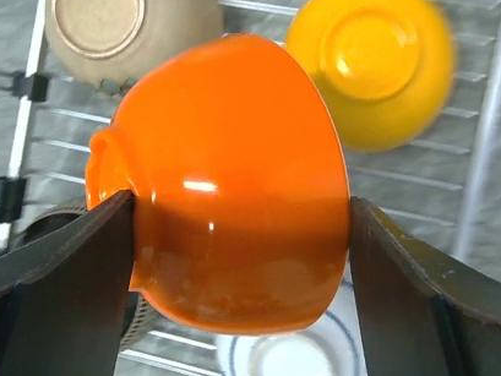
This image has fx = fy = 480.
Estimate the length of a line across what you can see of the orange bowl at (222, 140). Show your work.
Actual size ≈ 9.7 cm
Edges: (159, 67), (300, 328)
Size in pixels = sqrt((300 - 159)^2 + (328 - 67)^2) = 297 px
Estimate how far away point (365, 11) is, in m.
0.254
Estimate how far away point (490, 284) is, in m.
0.079
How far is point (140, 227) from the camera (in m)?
0.142
